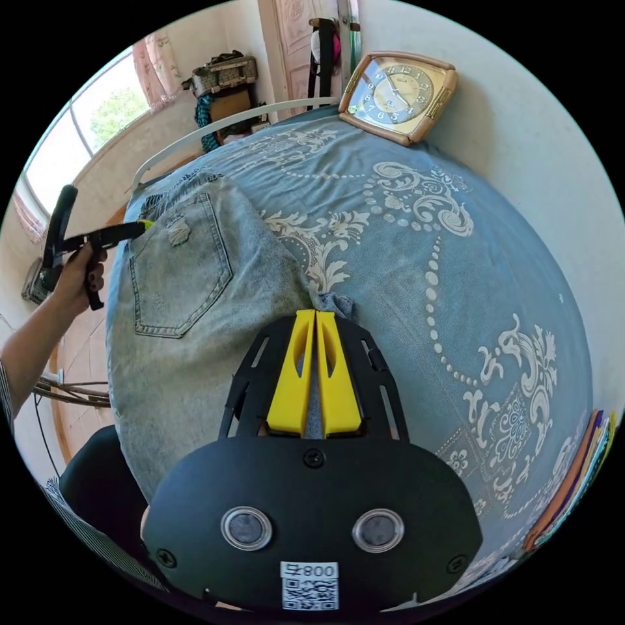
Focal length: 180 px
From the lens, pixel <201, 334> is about 196mm away.
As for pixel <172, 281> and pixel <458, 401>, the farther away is pixel <172, 281>.
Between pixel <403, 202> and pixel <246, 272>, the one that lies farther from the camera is pixel <403, 202>.
